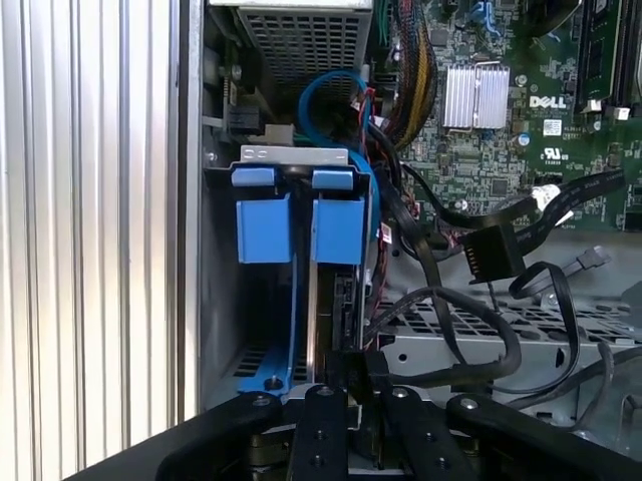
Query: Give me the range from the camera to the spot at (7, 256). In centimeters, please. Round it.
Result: Depth: 33 centimeters.
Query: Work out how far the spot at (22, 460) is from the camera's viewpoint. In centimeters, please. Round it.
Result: Depth: 35 centimeters.
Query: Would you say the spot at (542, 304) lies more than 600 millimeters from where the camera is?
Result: No
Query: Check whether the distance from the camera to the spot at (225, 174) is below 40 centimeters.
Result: Yes
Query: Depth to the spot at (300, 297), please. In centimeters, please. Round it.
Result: Close to 20 centimeters.
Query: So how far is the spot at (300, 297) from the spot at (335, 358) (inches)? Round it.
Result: About 2 inches apart.
